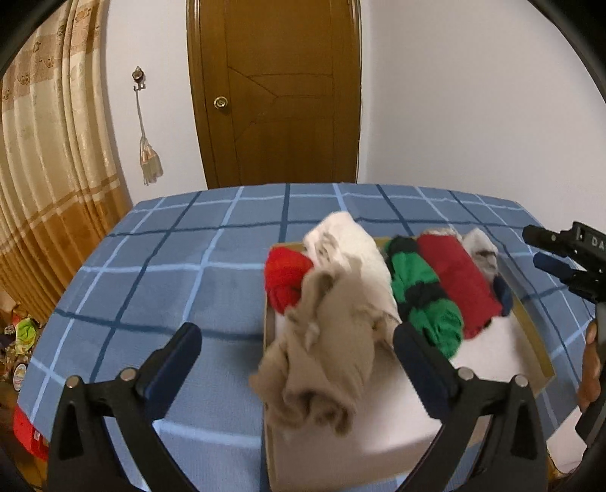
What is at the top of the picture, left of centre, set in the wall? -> A closed wooden door
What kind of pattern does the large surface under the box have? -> A checked pattern
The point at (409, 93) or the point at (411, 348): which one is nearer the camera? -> point at (411, 348)
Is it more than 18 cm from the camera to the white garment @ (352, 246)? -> yes
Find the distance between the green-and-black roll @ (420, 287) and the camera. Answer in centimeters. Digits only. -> 19.8
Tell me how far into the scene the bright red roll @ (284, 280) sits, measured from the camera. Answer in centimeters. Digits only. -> 21.6
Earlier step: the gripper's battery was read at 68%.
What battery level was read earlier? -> 68%
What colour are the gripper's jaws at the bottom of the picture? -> Black
